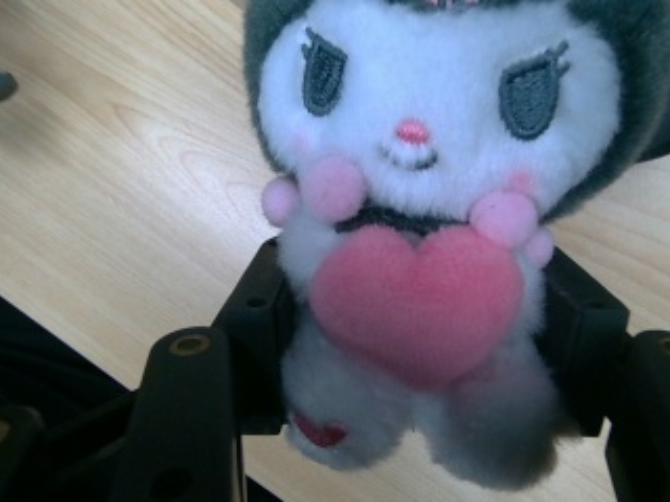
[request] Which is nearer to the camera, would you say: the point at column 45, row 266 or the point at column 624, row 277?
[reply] the point at column 624, row 277
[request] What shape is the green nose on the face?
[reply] The nose is pink, not green; it's oval.
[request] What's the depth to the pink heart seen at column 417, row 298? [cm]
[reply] 5.8 cm
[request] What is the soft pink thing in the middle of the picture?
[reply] A plush heart
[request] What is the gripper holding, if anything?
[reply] It is holding a white and dark grey plush toy between its black jaws.
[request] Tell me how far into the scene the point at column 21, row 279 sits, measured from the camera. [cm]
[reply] 28.7 cm
